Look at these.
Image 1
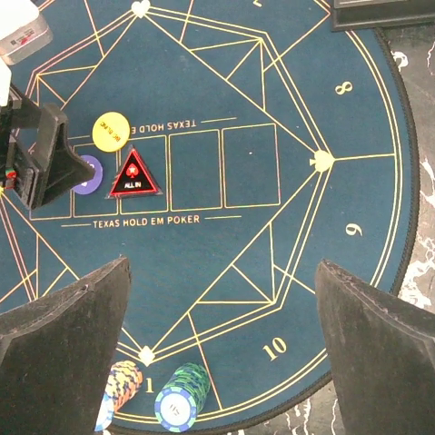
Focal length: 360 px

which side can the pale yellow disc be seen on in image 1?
Left.

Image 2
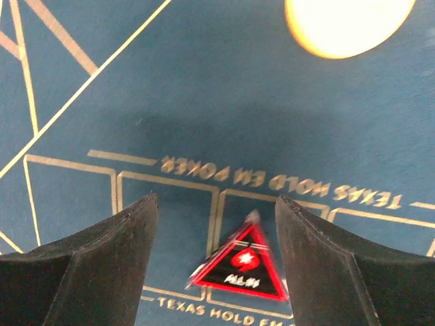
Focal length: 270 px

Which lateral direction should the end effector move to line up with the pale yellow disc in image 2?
Right.

